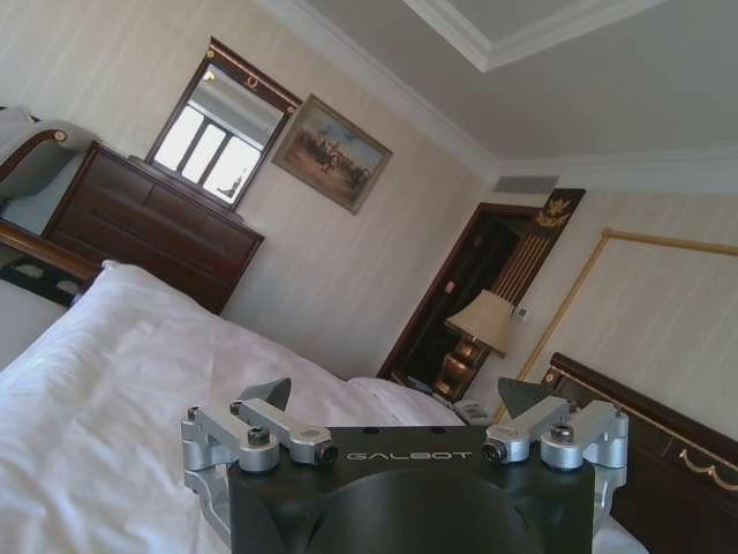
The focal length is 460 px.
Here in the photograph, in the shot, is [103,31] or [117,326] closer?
[117,326]

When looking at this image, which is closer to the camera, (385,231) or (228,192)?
(228,192)

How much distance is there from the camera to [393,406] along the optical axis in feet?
5.887

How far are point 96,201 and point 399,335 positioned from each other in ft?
8.471

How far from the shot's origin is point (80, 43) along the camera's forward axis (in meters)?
2.942

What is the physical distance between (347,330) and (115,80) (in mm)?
2528

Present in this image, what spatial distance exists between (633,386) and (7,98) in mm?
4001

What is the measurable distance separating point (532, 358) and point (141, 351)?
7.417 ft

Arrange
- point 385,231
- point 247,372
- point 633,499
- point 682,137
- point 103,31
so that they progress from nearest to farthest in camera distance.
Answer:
point 247,372 < point 633,499 < point 682,137 < point 103,31 < point 385,231

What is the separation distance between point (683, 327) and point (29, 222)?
3860 millimetres

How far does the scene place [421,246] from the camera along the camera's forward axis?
13.301 feet

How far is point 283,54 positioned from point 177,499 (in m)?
3.395

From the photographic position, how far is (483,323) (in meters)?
2.763

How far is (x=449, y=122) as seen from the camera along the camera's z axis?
12.614ft

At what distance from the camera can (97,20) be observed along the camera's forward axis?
9.662 feet

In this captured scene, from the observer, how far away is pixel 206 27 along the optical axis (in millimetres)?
3155

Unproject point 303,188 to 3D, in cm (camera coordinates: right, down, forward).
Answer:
(-53.8, -75.6, 361.4)

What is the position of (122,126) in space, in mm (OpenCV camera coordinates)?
(-1721, -1090, 3119)

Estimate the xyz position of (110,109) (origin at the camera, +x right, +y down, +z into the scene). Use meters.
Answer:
(-1.783, -1.192, 3.072)

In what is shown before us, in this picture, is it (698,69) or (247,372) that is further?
(698,69)

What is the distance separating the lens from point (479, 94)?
316.4 cm

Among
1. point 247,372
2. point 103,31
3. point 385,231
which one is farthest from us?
point 385,231

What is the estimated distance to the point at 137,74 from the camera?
121.33 inches
